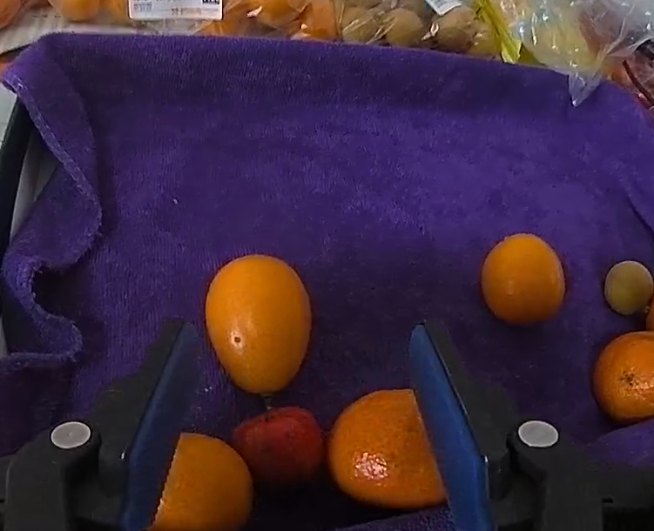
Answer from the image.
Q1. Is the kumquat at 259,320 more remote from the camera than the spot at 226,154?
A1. no

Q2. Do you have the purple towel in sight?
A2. yes

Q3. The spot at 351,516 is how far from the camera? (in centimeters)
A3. 14.8 cm

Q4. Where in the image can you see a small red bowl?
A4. not in frame

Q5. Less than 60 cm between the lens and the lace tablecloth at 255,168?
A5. can't see any lace tablecloth

